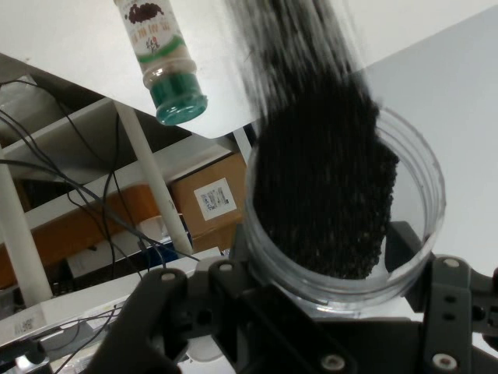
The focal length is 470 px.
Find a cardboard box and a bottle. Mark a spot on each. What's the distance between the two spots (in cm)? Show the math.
Cardboard box: pixel (210, 196), depth ≈ 133.4 cm
Bottle: pixel (168, 66), depth ≈ 31.5 cm
Difference in the image plane ≈ 12.3 cm
Depth difference = 133.4 − 31.5 = 101.9 cm
Total distance = √(difference in the image plane² + depth difference²) = √(12.3² + 101.9²) = 102.6 cm
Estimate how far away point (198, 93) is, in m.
0.318
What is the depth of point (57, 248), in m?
1.254
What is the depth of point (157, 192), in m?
1.146
